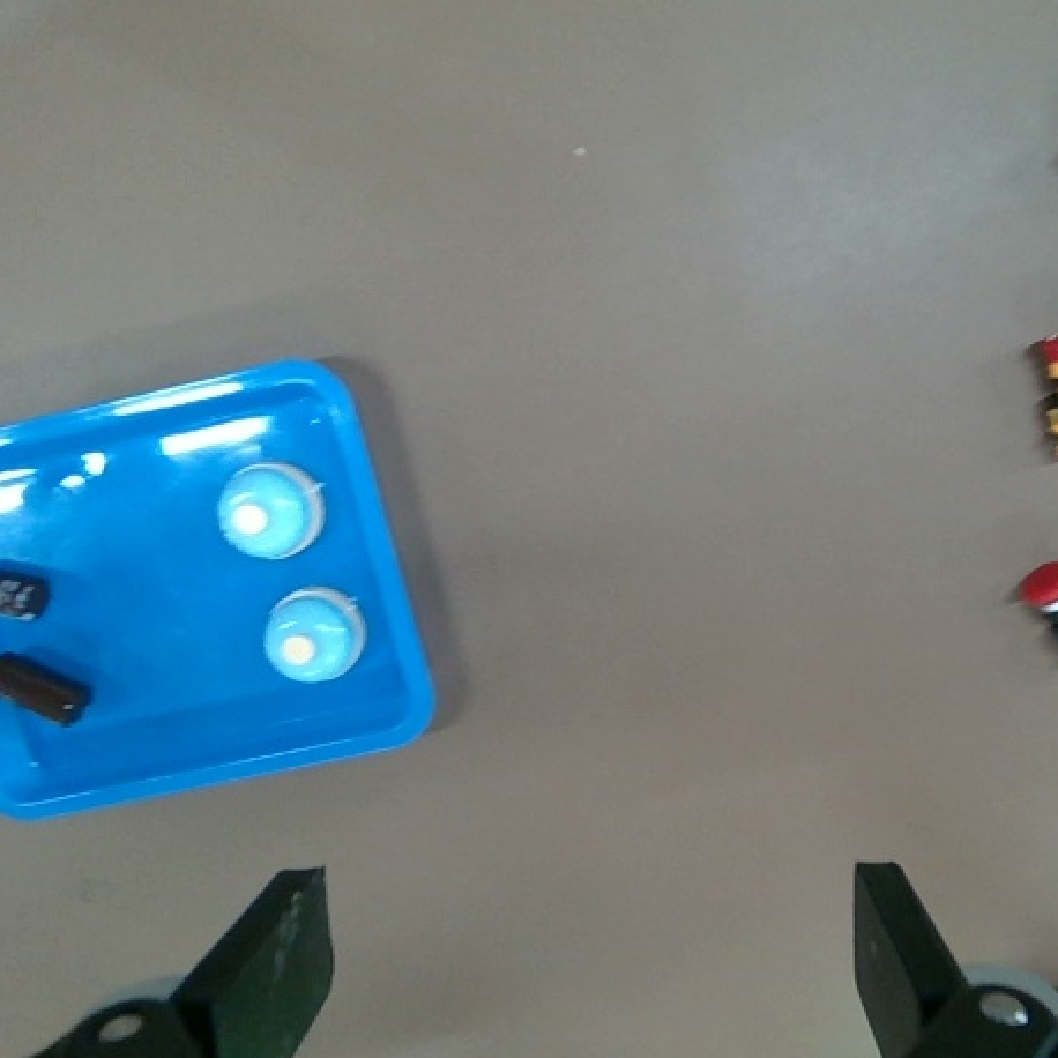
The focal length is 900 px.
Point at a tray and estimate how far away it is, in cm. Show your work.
Location: (93, 497)
Opposite edges: (111, 403), (200, 786)
Apparent span = √((200 − 111)² + (786 − 403)²) = 393 px
Physical span ≈ 26.4 cm
Distance = focal length × physical span / apparent span = 900 × 26.4 / 393 = 60.5 cm
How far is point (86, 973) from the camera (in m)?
0.687
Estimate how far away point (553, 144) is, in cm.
55.3
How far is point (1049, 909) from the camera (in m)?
0.655
